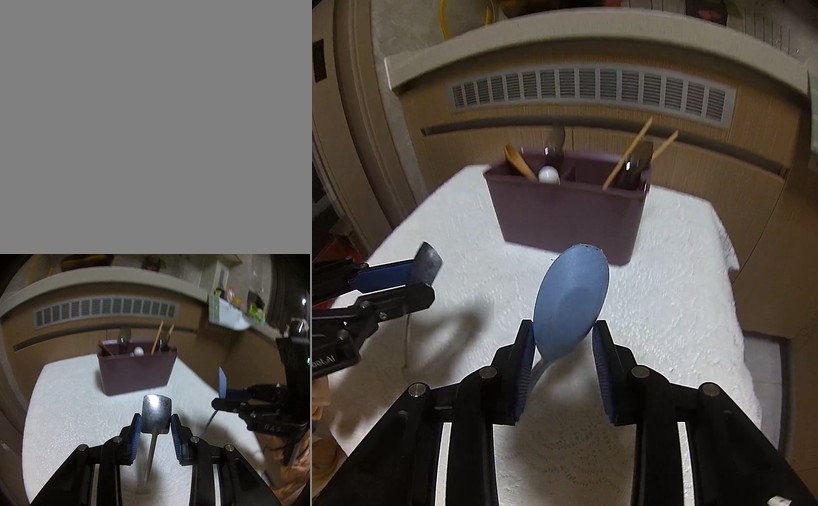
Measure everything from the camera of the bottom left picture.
Looking at this photo, is the small metal spatula at (x=156, y=413) or the maroon utensil holder at (x=135, y=370) farther from where the picture was taken?
the maroon utensil holder

Looking at this photo, what's the depth of the spot at (x=182, y=320)? Roughly is fine.
51cm

Estimate the distance from the camera to the spot at (x=68, y=399). Roughly is fine.
26cm

Which is farther from the spot the photo was taken from, the spot at (x=209, y=373) or the spot at (x=211, y=441)?
the spot at (x=209, y=373)

What distance separates the spot at (x=229, y=420) from the camera? Roughly is fine.
29cm

Ranking the spot at (x=238, y=443) and the spot at (x=137, y=283) by distance from the camera, which comes out farther?
the spot at (x=137, y=283)

Measure how far the maroon utensil holder at (x=135, y=370) and the small metal spatula at (x=156, y=413) are from each other. Roughly is fine.
18cm

Measure how far the spot at (x=229, y=420) and the spot at (x=137, y=283) are from each other. Roughly is fine.
55cm

